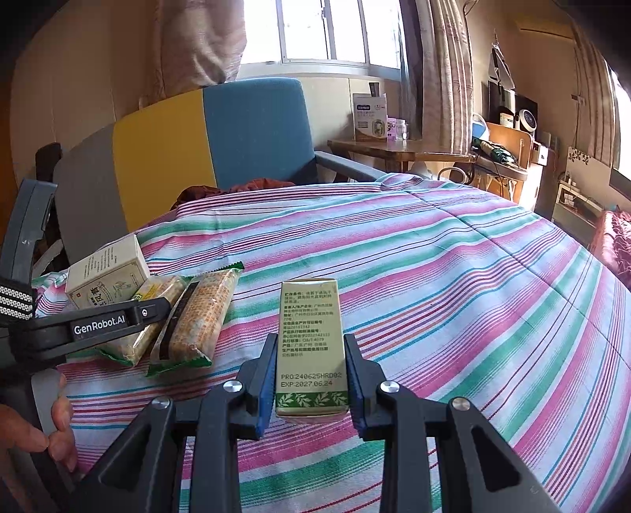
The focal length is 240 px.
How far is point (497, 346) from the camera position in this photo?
13.3 centimetres

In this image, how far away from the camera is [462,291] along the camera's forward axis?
186mm

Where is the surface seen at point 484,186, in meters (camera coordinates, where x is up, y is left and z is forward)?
(0.594, -1.165, 1.231)

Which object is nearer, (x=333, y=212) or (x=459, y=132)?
(x=333, y=212)

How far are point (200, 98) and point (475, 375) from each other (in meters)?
1.01

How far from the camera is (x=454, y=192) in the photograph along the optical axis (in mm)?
417

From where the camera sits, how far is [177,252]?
276 mm

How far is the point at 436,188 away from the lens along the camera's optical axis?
0.43m

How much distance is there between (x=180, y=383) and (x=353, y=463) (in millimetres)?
122

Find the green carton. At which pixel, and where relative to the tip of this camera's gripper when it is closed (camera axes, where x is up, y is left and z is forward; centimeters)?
(312, 343), offset (0.6, 0.0, -2.4)

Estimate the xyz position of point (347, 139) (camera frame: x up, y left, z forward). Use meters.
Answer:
(0.671, -0.186, 1.053)

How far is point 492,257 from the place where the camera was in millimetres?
230

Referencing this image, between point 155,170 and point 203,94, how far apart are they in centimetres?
32.9

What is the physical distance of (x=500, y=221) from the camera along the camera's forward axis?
1.016 ft

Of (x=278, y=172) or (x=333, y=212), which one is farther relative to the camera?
(x=278, y=172)

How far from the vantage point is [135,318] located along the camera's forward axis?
11.7 cm

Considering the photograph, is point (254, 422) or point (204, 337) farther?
point (204, 337)

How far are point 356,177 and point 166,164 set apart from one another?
0.64 meters
